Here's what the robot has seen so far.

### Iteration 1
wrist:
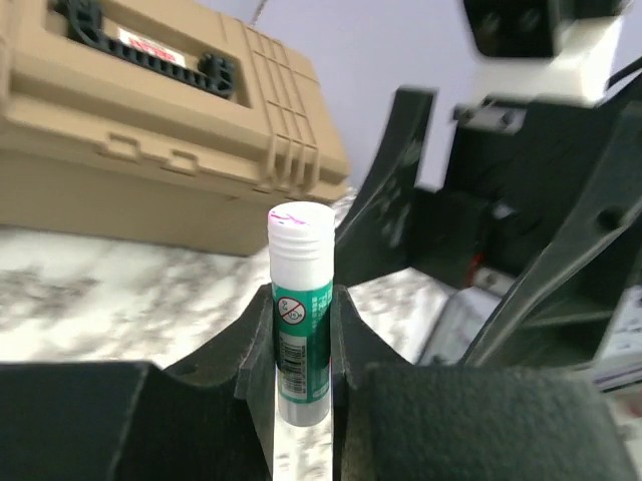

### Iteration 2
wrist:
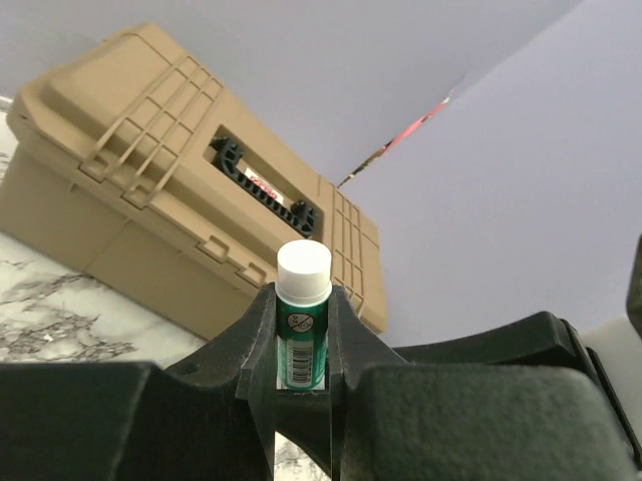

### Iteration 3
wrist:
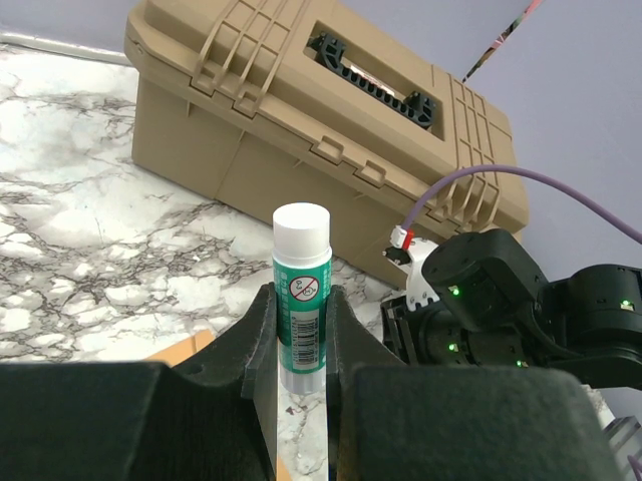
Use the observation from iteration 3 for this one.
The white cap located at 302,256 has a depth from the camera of 119 mm.
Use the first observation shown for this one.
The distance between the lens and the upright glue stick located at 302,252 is 110 mm.
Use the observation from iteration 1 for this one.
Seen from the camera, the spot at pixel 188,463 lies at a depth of 38 mm.
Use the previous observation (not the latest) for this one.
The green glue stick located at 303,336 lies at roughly 136 mm from the camera.
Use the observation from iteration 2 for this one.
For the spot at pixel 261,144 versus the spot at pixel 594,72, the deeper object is the spot at pixel 594,72.
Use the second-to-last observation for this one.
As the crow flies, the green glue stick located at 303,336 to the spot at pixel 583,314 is 729 mm.
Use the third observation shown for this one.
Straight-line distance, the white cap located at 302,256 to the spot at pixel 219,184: 370 mm.
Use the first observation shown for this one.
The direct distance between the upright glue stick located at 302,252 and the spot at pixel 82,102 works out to 267 mm.
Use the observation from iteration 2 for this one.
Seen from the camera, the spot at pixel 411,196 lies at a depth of 921 mm.
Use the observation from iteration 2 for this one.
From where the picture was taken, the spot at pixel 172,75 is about 417 mm away.
